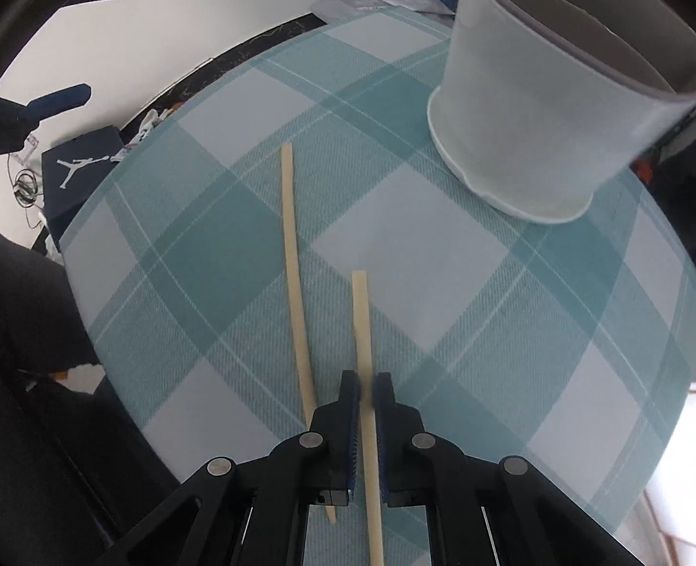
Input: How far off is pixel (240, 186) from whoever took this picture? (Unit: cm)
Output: ~14.7 centimetres
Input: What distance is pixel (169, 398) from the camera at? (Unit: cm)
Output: ~11.9 centimetres
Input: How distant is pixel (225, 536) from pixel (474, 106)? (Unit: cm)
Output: ~16.8 centimetres
